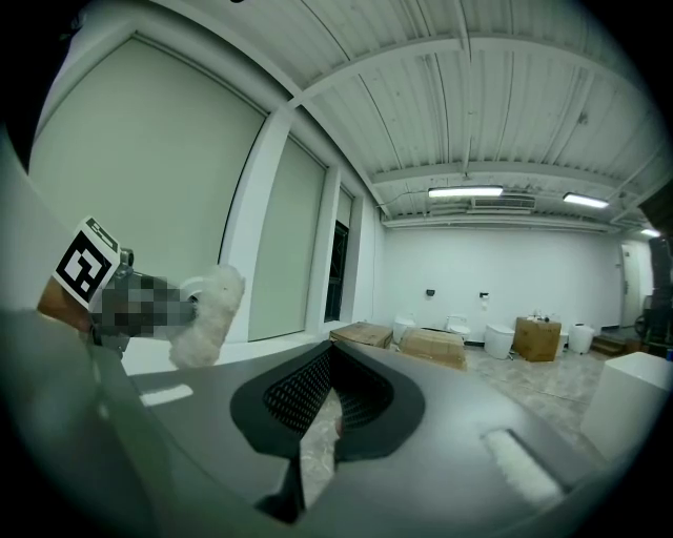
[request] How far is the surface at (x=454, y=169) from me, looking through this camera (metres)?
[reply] Roughly 1.61 meters
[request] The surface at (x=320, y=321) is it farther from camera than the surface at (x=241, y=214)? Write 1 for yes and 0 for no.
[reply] 1
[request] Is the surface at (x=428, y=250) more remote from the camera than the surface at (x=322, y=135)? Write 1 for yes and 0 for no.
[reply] 1
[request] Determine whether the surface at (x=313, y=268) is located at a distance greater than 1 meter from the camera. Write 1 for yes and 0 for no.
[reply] 1
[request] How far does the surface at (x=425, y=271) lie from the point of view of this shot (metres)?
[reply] Roughly 2.98 meters
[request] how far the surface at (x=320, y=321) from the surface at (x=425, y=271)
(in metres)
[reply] Roughly 2.45 meters
